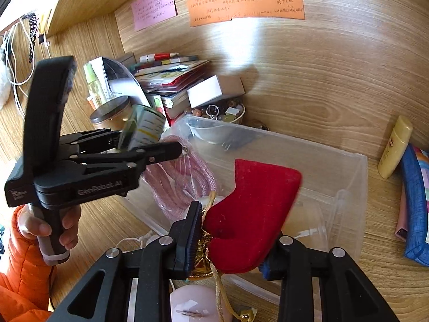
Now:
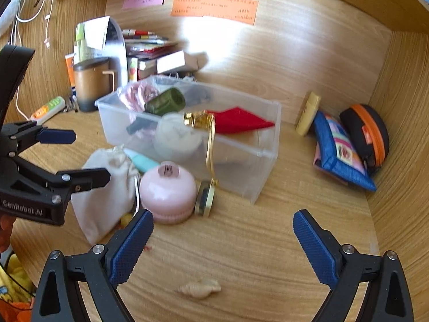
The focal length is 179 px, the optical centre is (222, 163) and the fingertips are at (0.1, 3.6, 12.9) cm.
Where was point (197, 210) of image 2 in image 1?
out of view
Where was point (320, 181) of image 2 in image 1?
[399, 263]
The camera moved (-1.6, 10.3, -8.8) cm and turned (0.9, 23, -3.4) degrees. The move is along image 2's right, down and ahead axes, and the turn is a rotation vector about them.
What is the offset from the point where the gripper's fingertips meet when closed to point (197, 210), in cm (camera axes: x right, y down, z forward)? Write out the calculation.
In image 1: out of view, so can't triangulate
Estimated depth ≈ 18.4 cm
Right of the camera ≈ -2.6 cm
Down from the camera ≈ 5.0 cm
From the fingertips = (right, down, depth) - fingertips = (-2.6, 5.0, 18.4) - (0.1, 3.6, 12.9) = (-2.7, 1.4, 5.5) cm
Is that point where the fingertips would close? no
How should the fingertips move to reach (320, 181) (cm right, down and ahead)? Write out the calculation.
In image 1: (399, 263)
Lens distortion: too large to triangulate
Estimated depth ≈ 26.8 cm
Right of the camera ≈ 16.5 cm
Down from the camera ≈ 3.1 cm
From the fingertips = (right, down, depth) - fingertips = (16.5, 3.1, 26.8) - (0.1, 3.6, 12.9) = (16.4, -0.5, 13.9) cm
Is that point where the fingertips would close? no
